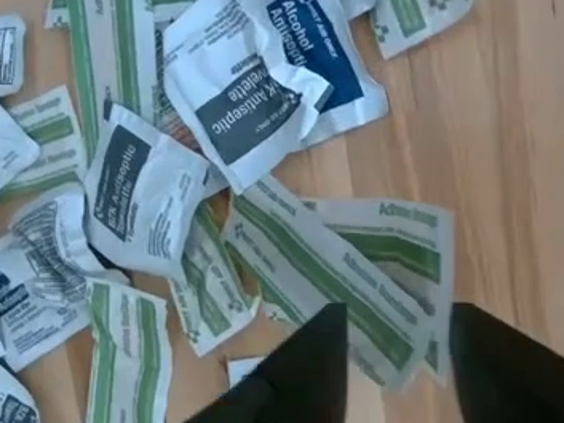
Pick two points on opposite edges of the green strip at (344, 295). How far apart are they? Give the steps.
Physical size ~ 7.3 cm
Endpoints: (245, 197), (407, 358)
Size in the image = sqrt((407 - 245)**2 + (358 - 197)**2) = 228 px
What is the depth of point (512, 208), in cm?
14.9
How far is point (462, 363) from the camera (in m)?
0.097
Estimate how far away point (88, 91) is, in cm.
18.7
